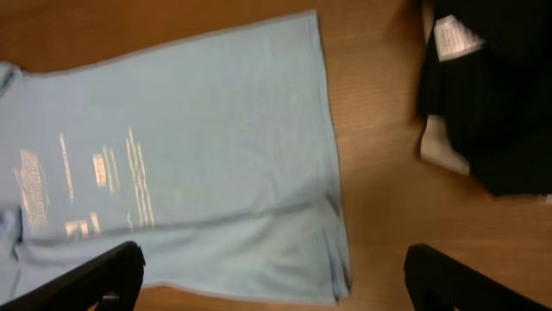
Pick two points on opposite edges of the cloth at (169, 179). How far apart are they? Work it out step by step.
Physical span ~ 30.8 cm
Edges: (150, 49), (185, 287)
Span in pixels = sqrt((185 - 150)**2 + (287 - 49)**2) = 241 px
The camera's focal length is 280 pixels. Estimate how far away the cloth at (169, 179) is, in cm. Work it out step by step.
Depth = focal length * physical span / span in pixels = 280 * 30.8 / 241 = 35.8 cm
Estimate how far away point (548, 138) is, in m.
0.18
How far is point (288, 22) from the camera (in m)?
0.31
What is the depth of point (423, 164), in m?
0.27
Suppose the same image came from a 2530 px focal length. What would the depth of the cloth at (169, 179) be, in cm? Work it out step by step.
Depth = focal length * physical span / span in pixels = 2530 * 30.8 / 241 = 323.3 cm
